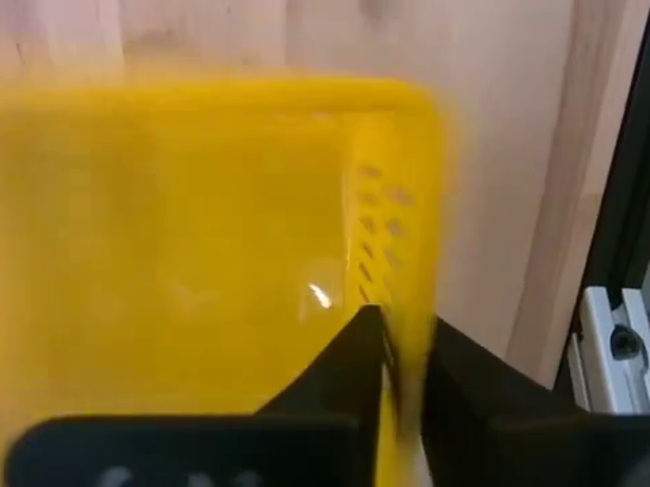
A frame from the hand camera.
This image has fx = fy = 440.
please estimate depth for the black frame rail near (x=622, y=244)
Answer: 0.145 meters
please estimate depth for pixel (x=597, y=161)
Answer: 0.135 meters
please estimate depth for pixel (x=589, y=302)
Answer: 0.148 meters
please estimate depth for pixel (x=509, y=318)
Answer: 0.152 meters
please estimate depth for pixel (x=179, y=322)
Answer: 0.157 meters
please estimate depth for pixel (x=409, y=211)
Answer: 0.092 meters
